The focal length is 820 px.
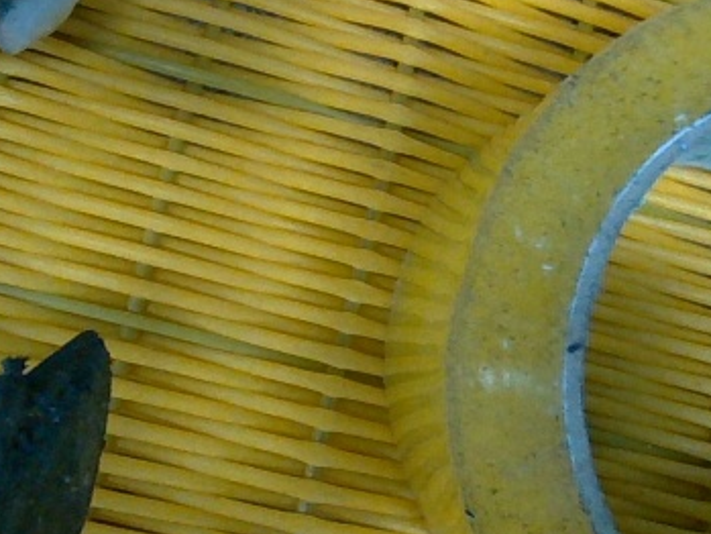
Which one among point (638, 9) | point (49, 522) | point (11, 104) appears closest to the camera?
point (49, 522)

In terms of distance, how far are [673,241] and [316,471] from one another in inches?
3.08

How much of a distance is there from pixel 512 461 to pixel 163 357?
66mm

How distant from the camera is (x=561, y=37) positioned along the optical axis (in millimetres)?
154

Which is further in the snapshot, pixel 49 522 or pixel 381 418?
pixel 381 418

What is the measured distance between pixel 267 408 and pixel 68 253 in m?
0.042

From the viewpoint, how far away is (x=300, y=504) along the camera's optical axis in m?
0.139

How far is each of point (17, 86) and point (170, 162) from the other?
0.029 meters

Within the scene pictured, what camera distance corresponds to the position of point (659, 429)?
0.491 ft

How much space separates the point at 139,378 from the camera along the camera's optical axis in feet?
0.453

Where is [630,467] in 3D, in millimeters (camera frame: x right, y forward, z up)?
(50, 149, -36)

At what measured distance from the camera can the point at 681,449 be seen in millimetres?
149

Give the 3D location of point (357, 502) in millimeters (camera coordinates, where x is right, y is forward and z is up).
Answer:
(0, 140, -40)

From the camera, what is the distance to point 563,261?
3.85 inches

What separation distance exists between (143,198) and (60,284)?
0.065ft

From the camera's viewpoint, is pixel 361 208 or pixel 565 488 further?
pixel 361 208

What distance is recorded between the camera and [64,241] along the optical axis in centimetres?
13.5

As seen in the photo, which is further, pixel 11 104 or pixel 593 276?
pixel 11 104

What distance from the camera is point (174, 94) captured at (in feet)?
0.462

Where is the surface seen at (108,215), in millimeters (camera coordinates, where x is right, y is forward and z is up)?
(-42, 137, 9)

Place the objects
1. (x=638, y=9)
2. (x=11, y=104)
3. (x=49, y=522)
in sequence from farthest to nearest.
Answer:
(x=638, y=9), (x=11, y=104), (x=49, y=522)

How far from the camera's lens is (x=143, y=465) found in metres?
0.135

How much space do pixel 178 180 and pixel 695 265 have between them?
0.097m
